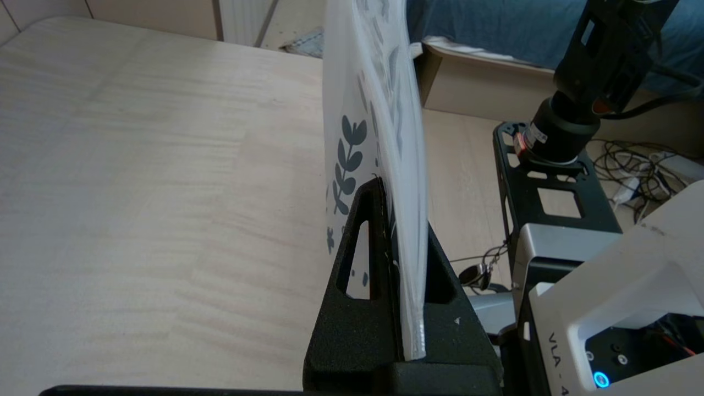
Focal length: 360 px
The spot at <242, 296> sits 8.3in from the camera.
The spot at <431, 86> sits 57.9in from the camera.
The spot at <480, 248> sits 47.0in from the camera.
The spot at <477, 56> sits 50.9in from the camera.
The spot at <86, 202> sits 9.2in from the camera.
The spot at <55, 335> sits 7.2in from the camera.
